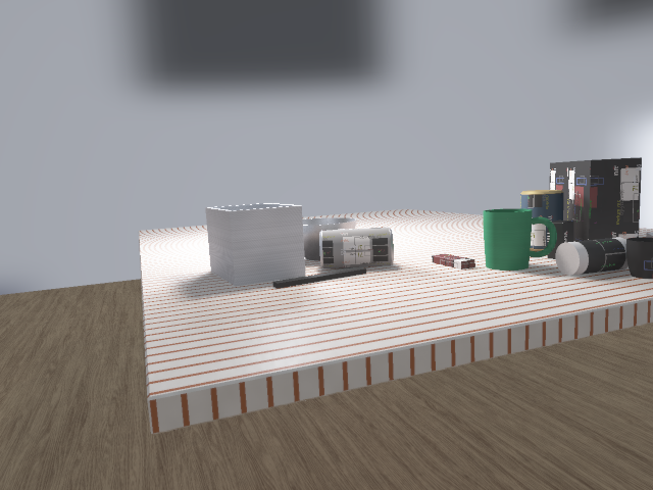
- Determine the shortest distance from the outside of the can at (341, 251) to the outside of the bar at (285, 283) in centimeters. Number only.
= 2
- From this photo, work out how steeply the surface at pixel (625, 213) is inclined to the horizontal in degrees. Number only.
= 90
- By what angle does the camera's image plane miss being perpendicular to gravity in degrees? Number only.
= 82
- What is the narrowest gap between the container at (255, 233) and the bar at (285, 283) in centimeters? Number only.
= 4
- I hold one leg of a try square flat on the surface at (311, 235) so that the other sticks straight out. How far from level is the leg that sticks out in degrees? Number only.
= 23
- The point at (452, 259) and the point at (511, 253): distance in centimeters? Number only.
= 9
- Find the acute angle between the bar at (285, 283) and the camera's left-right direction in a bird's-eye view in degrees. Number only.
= 30
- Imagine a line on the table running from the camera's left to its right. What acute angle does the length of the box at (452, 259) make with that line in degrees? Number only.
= 66
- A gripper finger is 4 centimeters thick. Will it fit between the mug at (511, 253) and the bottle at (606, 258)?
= no
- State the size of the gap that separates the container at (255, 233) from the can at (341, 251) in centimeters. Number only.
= 3
